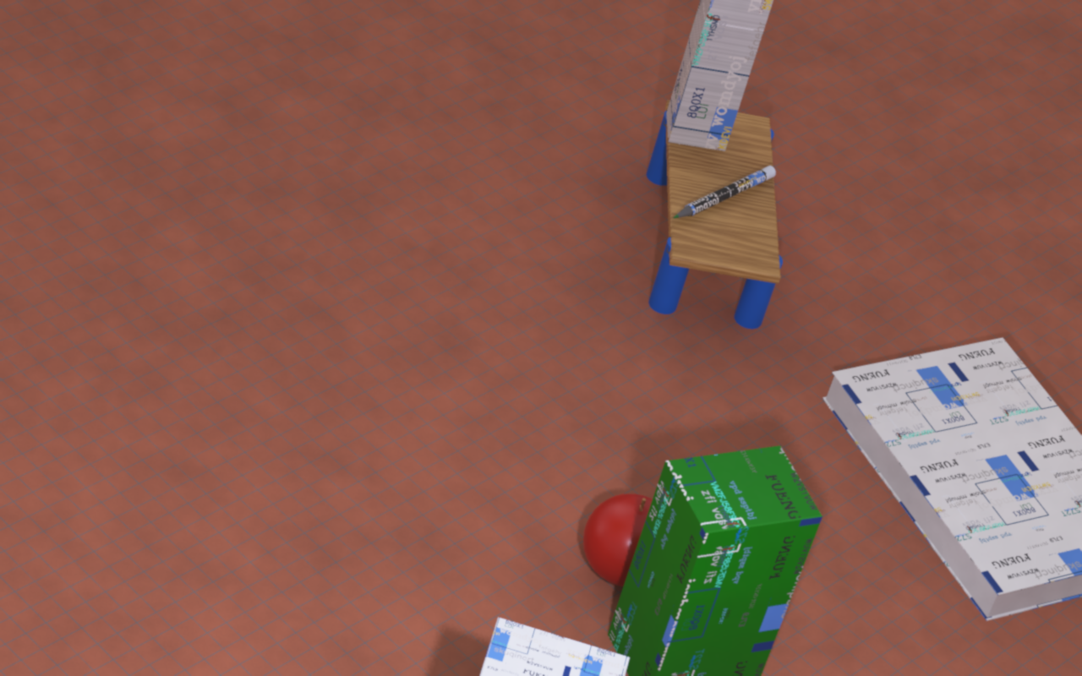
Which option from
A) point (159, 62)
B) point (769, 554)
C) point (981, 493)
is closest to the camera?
point (769, 554)

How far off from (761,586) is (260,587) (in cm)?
32.6

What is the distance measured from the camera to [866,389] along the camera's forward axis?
223.3 centimetres

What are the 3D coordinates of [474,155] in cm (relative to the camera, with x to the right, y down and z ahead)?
(-5.1, -14.1, 238.3)

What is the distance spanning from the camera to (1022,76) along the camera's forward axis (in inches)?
103.28

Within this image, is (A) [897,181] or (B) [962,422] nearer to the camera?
(B) [962,422]

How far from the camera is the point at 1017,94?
2602mm

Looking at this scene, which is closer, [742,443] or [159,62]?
[742,443]

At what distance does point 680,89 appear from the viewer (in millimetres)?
2324

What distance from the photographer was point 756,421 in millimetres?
2223

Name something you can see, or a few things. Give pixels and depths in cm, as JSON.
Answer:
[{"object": "pen", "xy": [727, 192], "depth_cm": 230.1}]

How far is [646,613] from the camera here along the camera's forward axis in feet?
6.479

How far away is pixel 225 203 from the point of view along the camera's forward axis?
227.8 centimetres

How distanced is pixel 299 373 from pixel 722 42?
0.410 metres

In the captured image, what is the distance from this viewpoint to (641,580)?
197.7 cm

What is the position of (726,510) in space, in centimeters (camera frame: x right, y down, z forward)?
(11.5, 10.7, 190.4)

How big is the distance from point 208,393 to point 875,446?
0.479m

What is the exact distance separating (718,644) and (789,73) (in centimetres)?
72.1
